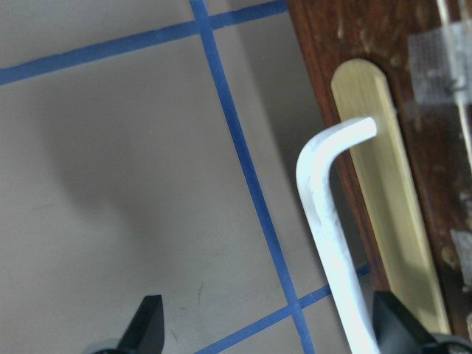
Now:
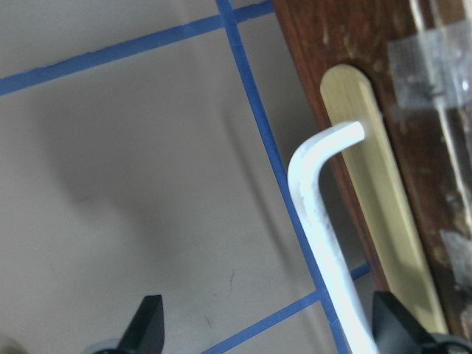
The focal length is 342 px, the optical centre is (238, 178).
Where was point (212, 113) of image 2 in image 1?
[184, 121]
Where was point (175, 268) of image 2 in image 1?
[140, 280]
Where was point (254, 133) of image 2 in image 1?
[227, 143]
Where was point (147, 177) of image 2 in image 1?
[114, 185]
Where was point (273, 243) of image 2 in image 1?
[245, 256]
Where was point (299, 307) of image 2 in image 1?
[269, 321]
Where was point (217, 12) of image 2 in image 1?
[193, 18]
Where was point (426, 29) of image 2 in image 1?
moved
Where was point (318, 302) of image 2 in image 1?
[290, 317]
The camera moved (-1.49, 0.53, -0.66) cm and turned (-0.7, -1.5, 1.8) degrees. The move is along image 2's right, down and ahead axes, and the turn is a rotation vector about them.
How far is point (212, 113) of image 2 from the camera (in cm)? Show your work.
Match in image 1: (184, 121)
Lens distortion: small
Without the rotation = (184, 121) rotated by (0.7, 1.5, -1.8) degrees = (191, 119)
Disparity in x = 191 - 212 = -21 px
Pixels from centre = 191 - 238 = -47 px
Depth = (focal length * move right - pixels from centre * move ahead) / disparity = (342 * (-1.49) - (-47) * (-0.66)) / (-21) = (-509.58 - 31.02) / (-21) = -540.6 / (-21) = 25.7 cm
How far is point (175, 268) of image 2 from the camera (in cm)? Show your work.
Match in image 1: (140, 280)
Lens distortion: small
Without the rotation = (140, 280) rotated by (0.7, 1.5, -1.8) degrees = (153, 278)
Disparity in x = 153 - 175 = -22 px
Pixels from centre = 153 - 238 = -85 px
Depth = (focal length * move right - pixels from centre * move ahead) / disparity = (342 * (-1.49) - (-85) * (-0.66)) / (-22) = (-509.58 - 56.1) / (-22) = -565.68 / (-22) = 25.7 cm
